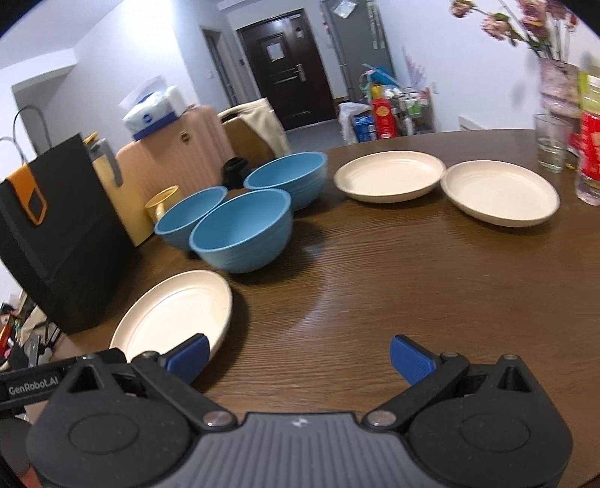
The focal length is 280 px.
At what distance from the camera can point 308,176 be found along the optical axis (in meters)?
0.431

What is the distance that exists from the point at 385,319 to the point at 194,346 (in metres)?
0.213

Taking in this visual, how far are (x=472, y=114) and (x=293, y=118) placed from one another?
4.024m

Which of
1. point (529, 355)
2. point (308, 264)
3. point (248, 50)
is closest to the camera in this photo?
point (529, 355)

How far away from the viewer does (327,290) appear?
0.331m

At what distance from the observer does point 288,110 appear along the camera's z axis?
441.0 cm

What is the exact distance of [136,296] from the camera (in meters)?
0.458

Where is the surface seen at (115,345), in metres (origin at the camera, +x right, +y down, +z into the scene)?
(-0.270, 0.108, 0.327)

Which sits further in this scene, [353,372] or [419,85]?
[419,85]

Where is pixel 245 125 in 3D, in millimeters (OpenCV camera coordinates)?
(-190, -486, 834)

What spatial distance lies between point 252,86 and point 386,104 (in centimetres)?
341.1

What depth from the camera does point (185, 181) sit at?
26.77 inches

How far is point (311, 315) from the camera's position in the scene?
0.308 meters

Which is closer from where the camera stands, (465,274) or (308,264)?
(465,274)

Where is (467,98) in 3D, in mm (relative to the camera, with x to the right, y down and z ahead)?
(897, -931, 1098)

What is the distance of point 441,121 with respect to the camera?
1.622 m

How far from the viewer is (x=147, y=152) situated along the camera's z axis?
0.621 metres

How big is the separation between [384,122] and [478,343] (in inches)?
77.37

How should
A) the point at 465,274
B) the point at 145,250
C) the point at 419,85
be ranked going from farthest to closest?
the point at 419,85, the point at 145,250, the point at 465,274

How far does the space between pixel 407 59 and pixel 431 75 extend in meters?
0.581

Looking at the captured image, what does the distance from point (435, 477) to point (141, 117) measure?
771 mm

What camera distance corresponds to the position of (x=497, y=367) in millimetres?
70

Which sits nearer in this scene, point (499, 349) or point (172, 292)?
point (499, 349)
